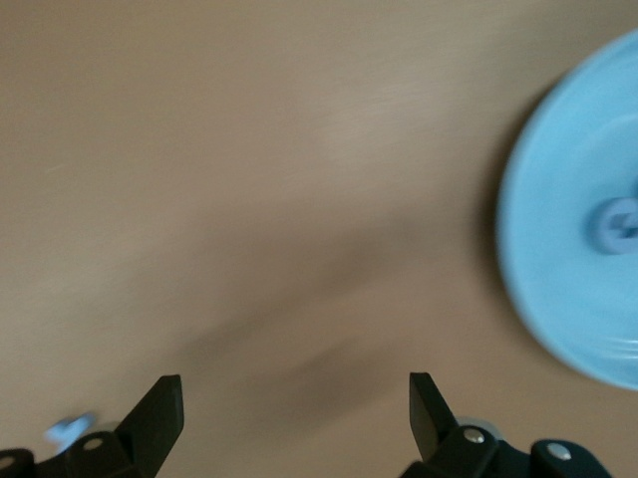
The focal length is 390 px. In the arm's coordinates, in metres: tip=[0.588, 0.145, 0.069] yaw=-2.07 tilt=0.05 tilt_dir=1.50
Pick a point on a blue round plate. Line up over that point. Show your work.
Blue round plate: at (568, 289)
Spot straight below the gripper: (307, 321)
Offset right in the picture ≈ 0.154 m
Offset up in the picture ≈ 0.020 m
Picture right, in the arm's axes = (cos(yaw), sin(yaw)) = (cos(-2.07), sin(-2.07)) = (-0.479, -0.878)
Picture up, in the arm's axes = (-sin(yaw), cos(yaw)) = (0.878, -0.479)
Move = offset right * picture right + offset up * picture up = 0.154 * (-0.479, -0.878) + 0.020 * (0.878, -0.479) = (-0.056, -0.145) m
Goal = tip + move = (0.588, 0.145) + (-0.056, -0.145) = (0.532, 0.000) m
Length of the move = sqrt((-0.056)^2 + (-0.145)^2) = 0.155 m
Lined up before moving (within 0.02 m)? 0.155 >= 0.02, so no
